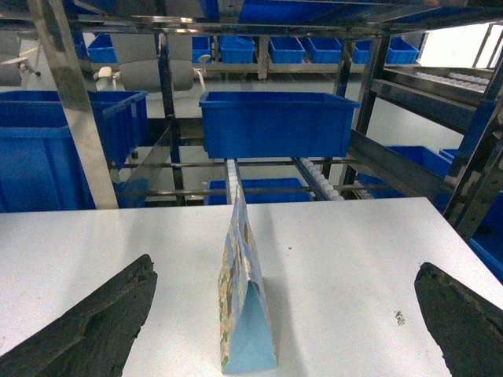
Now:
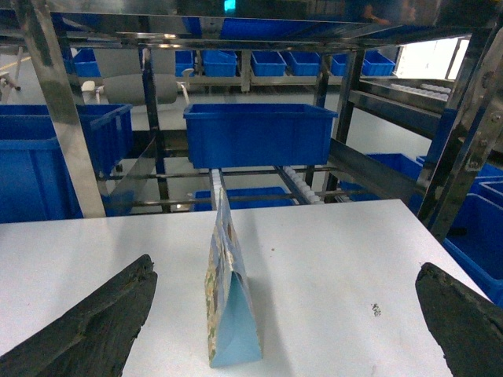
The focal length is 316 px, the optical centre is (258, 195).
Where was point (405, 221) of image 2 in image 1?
[431, 222]
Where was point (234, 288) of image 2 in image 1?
[250, 297]
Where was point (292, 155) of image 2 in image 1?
[310, 146]
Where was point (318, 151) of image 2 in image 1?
[338, 143]
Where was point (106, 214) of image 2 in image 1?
[119, 206]
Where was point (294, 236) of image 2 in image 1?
[312, 234]
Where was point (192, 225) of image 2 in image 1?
[206, 219]
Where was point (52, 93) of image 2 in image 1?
[63, 80]
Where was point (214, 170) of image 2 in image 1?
[229, 161]
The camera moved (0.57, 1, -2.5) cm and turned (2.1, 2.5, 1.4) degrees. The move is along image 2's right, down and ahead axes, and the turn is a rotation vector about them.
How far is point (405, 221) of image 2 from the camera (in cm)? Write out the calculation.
Same point in image 1: (431, 222)
Lens distortion: small
Without the rotation = (431, 222) rotated by (-2.1, -2.5, -1.4) degrees = (415, 229)
Shift in x = 415 - 405 = 10 px
Pixels from centre = 415 - 258 = 157 px
Depth = (focal length · move right - pixels from centre · move ahead) / shift = (316 · 0.57 - 157 · (-2.5)) / 10 = (180.12 - (-392.5)) / 10 = 572.62 / 10 = 57.3 cm
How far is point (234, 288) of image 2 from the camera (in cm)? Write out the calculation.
Same point in image 1: (250, 297)
Lens distortion: small
Without the rotation = (250, 297) rotated by (-2.1, -2.5, -1.4) degrees = (239, 310)
Shift in y = 310 - 288 = 22 px
Pixels from centre = 310 - 195 = 115 px
Depth = (focal length · move down - pixels from centre · move ahead) / shift = (316 · 1 - 115 · (-2.5)) / 22 = (316 - (-287.5)) / 22 = 603.5 / 22 = 27.4 cm
